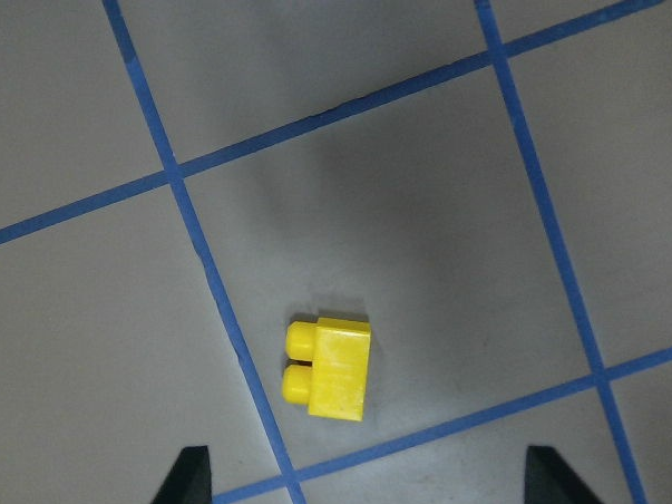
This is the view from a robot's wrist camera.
end effector lateral offset to the yellow block ... left by 0.5 in
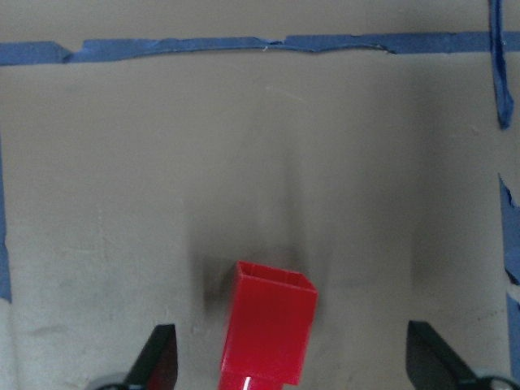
end effector lateral offset to the red block ... left by 0.3 in
